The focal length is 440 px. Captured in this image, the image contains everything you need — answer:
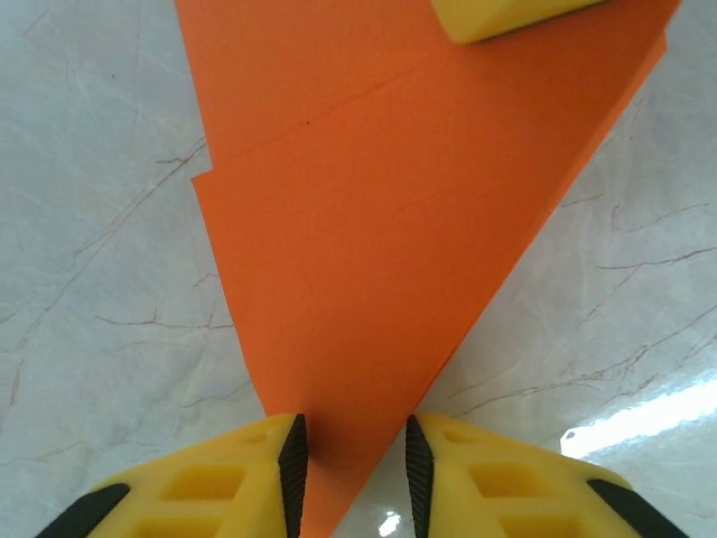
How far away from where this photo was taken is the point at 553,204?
0.297 ft

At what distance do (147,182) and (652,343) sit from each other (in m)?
0.118

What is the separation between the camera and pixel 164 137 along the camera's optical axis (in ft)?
0.345

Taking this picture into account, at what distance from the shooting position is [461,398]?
0.314 ft

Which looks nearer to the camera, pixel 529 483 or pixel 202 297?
pixel 529 483

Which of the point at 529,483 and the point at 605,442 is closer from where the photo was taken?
the point at 529,483

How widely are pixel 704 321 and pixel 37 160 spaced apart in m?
0.157

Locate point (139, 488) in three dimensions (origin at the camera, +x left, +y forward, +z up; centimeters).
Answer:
(3.0, 6.1, -3.0)

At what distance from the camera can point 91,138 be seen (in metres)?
0.109

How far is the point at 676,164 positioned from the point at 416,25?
0.060 m

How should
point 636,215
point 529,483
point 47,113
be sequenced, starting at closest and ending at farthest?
1. point 529,483
2. point 636,215
3. point 47,113

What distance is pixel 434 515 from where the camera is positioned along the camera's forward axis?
2.66 inches

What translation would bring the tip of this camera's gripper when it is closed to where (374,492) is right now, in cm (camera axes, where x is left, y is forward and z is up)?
(-0.4, 0.8, -1.6)

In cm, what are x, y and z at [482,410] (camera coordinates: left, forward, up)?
(-2.8, 9.5, -3.0)

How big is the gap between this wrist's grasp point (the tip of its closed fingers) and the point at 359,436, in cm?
1.0

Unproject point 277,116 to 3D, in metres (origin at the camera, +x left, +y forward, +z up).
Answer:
(0.017, 0.100, 0.035)

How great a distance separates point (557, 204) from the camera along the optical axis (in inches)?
3.56

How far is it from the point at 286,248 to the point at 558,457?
2.66 inches

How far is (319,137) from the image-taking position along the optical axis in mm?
99

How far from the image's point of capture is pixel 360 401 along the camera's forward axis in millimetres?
102

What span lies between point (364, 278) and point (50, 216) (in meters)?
0.083

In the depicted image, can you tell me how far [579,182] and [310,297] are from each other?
6.2 cm

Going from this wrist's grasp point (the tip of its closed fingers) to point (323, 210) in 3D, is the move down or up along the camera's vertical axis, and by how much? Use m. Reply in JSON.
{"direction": "up", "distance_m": 0.049}

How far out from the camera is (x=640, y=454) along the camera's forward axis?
9.0 centimetres

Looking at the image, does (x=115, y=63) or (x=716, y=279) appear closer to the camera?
(x=716, y=279)

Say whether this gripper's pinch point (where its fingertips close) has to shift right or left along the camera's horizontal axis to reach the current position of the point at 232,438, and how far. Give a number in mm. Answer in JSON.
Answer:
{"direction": "left", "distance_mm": 22}

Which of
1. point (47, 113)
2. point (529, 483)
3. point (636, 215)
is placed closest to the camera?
point (529, 483)
